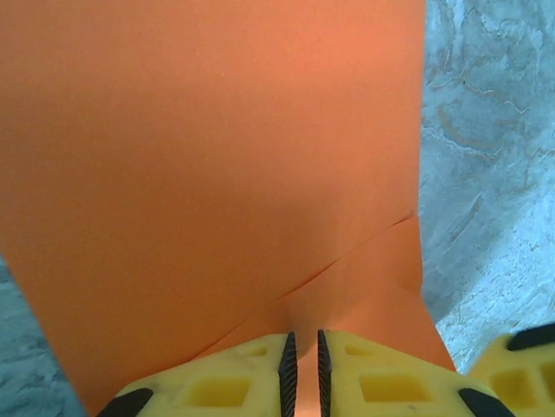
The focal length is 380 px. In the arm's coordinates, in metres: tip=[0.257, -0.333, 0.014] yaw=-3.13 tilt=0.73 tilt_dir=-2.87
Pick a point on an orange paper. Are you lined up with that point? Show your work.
Orange paper: at (202, 144)
Going straight down, the gripper lands at: (296, 345)
Gap right in the picture ≈ -0.021 m
Gap up in the picture ≈ 0.052 m
Picture right, in the arm's axes = (cos(yaw), sin(yaw)) = (cos(-3.13), sin(-3.13)) = (-1.000, -0.012)
Picture up, in the arm's axes = (-sin(yaw), cos(yaw)) = (0.012, -1.000)
Move = gap right × picture right + gap up × picture up = -0.021 × (-1.000, -0.012) + 0.052 × (0.012, -1.000) = (0.022, -0.052) m
Goal = tip + move = (0.257, -0.333) + (0.022, -0.052) = (0.279, -0.385) m
Distance to move = √(0.022² + (-0.052)²) = 0.056 m
Lined up (within 0.02 m)? 0.056 ≥ 0.02, so no
